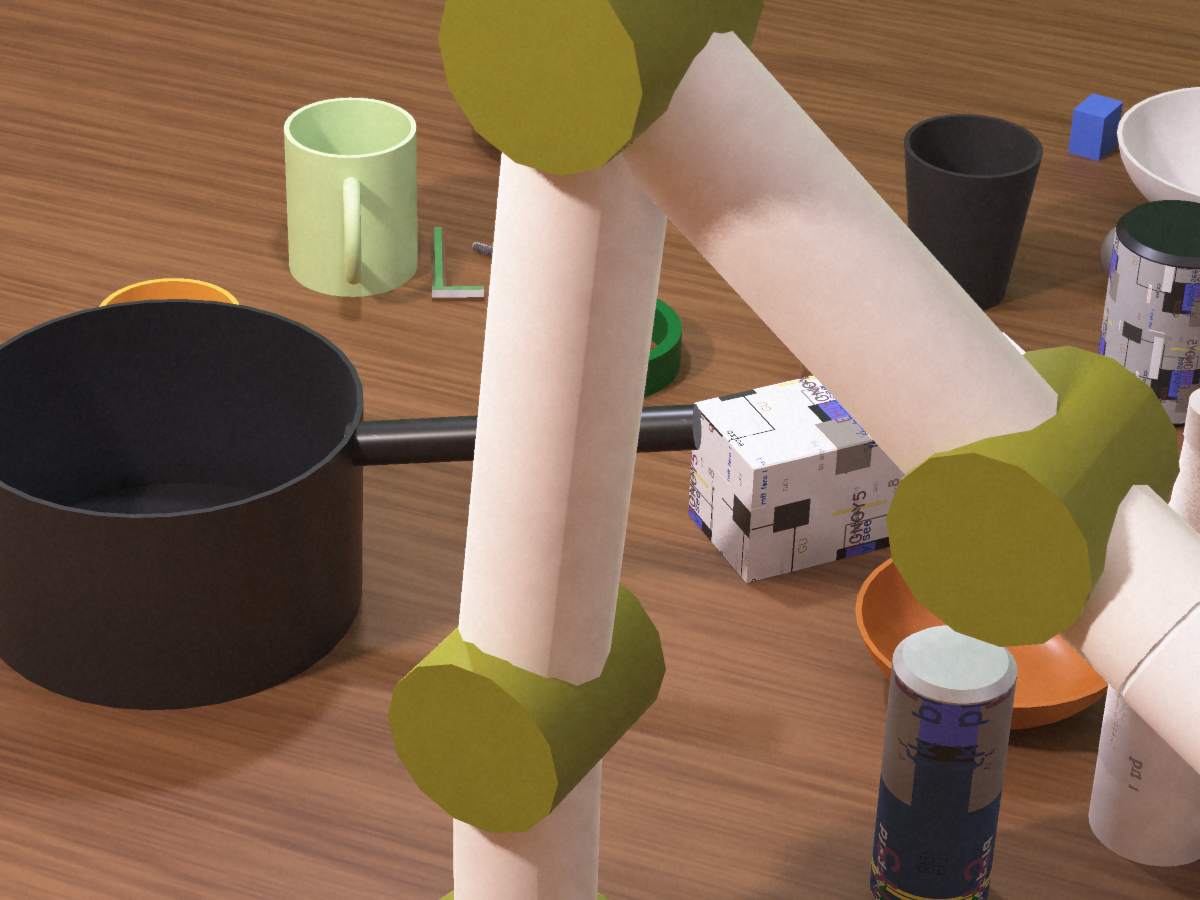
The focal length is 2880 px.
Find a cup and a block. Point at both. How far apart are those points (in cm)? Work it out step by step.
Cup: at (971, 196), depth ~ 167.7 cm
Block: at (1095, 127), depth ~ 189.0 cm
Difference in the image plane ~ 12.6 cm
Depth difference = 189.0 - 167.7 = 21.3 cm
Total distance = sqrt(difference in the image plane**2 + depth difference**2) = sqrt(12.6**2 + 21.3**2) = 24.7 cm
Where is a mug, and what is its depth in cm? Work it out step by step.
Pixel: (351, 196)
Opposite edges: (350, 98), (352, 296)
Size in the image = sqrt((352 - 350)**2 + (296 - 98)**2) = 198 px
Physical size ~ 12.2 cm
Distance = focal length * physical size / size in the image = 2880 * 12.2 / 198 = 177.5 cm
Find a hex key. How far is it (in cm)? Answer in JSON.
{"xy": [440, 274], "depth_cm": 173.8}
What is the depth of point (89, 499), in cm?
153.5
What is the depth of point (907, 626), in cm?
144.4
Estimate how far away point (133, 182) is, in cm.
184.2
